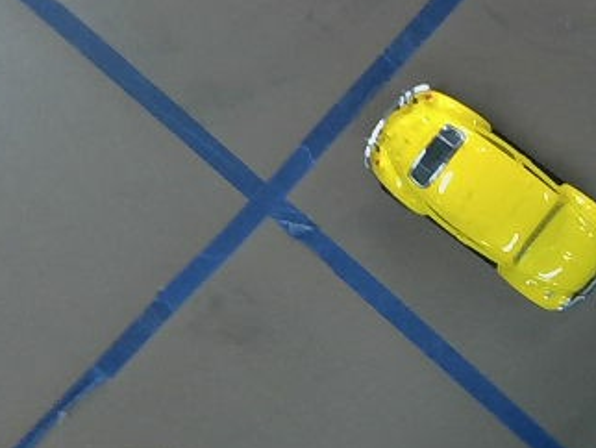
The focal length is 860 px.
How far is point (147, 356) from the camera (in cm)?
36.6
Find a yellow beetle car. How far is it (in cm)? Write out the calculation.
Position in the image: (437, 154)
Opposite edges: (459, 239), (523, 155)
Apparent span = √((523 - 459)² + (239 - 155)²) = 106 px
Actual span ≈ 4.1 cm
Distance from the camera = focal length × actual span / apparent span = 860 × 4.1 / 106 = 33.3 cm
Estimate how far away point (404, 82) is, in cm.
35.8
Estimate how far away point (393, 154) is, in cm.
34.2
